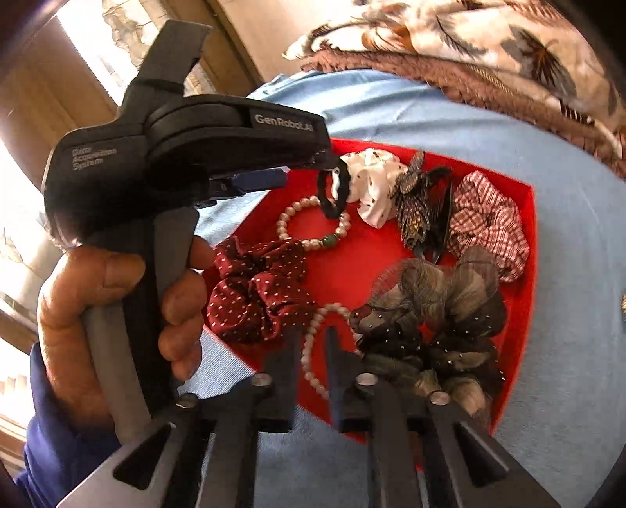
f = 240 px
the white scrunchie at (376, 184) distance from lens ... 6.7 inches
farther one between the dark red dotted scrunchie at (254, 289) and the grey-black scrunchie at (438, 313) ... the dark red dotted scrunchie
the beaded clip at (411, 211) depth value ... 6.2 inches
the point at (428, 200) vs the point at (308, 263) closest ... the point at (428, 200)
